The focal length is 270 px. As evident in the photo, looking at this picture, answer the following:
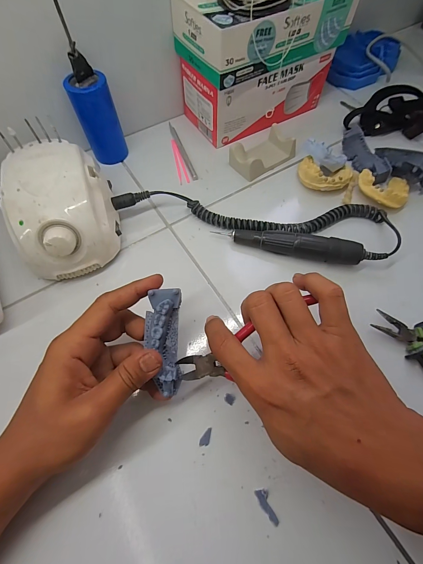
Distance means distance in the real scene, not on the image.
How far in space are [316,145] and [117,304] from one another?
1.032 ft

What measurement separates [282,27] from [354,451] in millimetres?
418

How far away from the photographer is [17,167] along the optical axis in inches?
11.26

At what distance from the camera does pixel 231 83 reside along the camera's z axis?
1.090 ft

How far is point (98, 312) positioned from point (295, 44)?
1.277 ft

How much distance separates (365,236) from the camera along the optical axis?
0.343 m

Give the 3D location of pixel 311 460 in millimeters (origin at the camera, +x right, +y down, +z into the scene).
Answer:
(63, 112, 171)

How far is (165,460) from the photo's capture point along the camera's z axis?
0.239m

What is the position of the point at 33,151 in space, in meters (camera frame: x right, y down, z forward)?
(-0.193, -0.141, 0.295)

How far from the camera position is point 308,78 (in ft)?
1.294

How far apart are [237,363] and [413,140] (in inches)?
17.79

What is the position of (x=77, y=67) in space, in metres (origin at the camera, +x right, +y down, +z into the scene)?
(-0.150, -0.240, 0.305)

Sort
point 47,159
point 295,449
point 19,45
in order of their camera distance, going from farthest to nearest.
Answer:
point 19,45 → point 47,159 → point 295,449

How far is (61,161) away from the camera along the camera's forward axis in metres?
0.290

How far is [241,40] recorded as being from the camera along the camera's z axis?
0.976 feet

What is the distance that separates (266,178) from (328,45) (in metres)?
0.189

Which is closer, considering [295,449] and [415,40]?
[295,449]

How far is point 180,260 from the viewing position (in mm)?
332

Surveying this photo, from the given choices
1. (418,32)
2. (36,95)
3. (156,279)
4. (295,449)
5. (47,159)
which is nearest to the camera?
(295,449)

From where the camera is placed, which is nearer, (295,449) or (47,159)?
(295,449)

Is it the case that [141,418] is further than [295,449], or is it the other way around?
[141,418]

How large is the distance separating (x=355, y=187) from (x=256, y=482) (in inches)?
14.23

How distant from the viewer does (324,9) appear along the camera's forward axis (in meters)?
0.321
